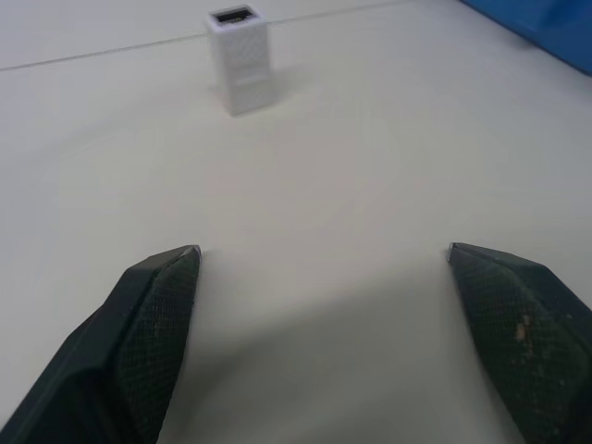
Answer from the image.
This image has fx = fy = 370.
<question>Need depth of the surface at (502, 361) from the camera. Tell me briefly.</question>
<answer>Looks like 2.8in.</answer>
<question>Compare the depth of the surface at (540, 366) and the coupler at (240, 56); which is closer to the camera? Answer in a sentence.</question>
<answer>I'd say the surface at (540, 366).</answer>
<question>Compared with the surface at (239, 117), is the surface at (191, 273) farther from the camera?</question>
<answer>no</answer>
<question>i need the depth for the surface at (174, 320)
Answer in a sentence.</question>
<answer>I'd estimate 3.1in.</answer>
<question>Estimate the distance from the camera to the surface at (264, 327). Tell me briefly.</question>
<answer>3.6in or so.</answer>
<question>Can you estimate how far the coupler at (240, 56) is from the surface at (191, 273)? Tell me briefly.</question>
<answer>Around 3.2in.</answer>
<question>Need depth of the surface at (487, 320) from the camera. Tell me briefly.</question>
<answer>3.1in, roughly.</answer>
